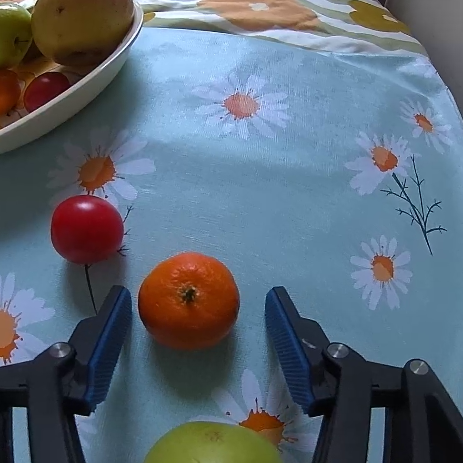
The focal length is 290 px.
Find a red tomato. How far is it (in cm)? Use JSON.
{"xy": [88, 226], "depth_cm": 11.4}
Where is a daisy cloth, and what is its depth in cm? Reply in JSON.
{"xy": [328, 177], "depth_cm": 14.9}
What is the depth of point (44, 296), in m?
0.126
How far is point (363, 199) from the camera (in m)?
0.143
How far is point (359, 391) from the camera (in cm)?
5.8
